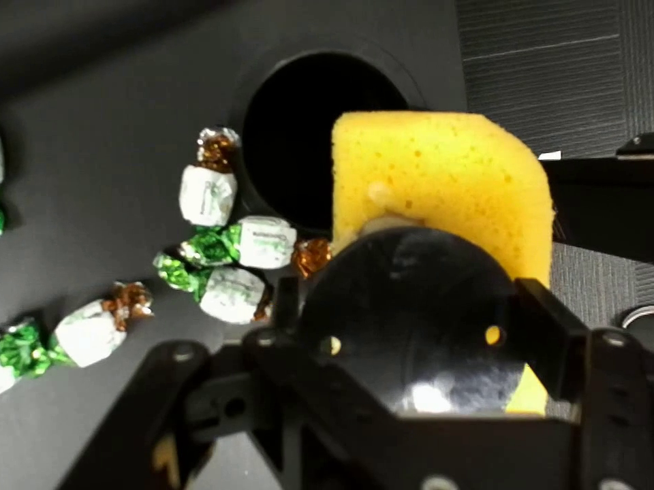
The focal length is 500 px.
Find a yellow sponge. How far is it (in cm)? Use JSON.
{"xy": [433, 167], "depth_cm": 16.4}
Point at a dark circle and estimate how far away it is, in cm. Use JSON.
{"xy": [327, 84], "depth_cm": 20.6}
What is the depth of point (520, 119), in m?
1.05
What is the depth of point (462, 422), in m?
0.10
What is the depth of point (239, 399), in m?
0.12
